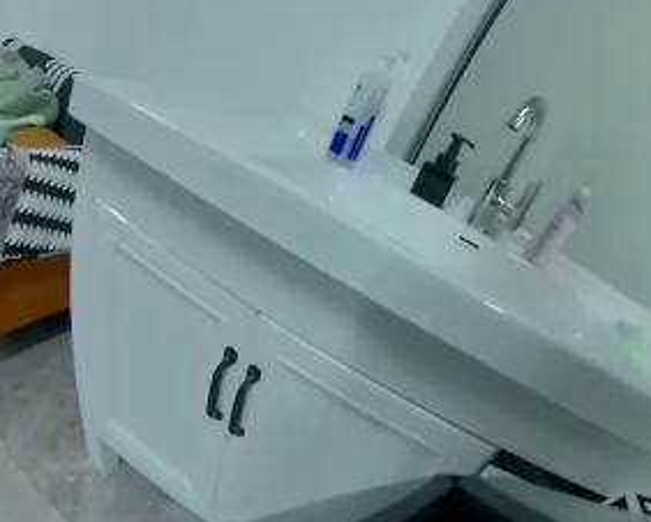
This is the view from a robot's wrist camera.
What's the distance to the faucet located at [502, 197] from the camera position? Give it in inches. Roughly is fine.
23 inches or so.
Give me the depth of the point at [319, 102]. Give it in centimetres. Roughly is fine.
The camera is 79 centimetres from the point at [319, 102].
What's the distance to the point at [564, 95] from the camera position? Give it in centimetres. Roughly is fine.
Estimated at 69 centimetres.
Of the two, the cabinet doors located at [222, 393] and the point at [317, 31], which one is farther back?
It would be the point at [317, 31].
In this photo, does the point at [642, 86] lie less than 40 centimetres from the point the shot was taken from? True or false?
False
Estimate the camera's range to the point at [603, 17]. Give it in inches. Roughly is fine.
24 inches.
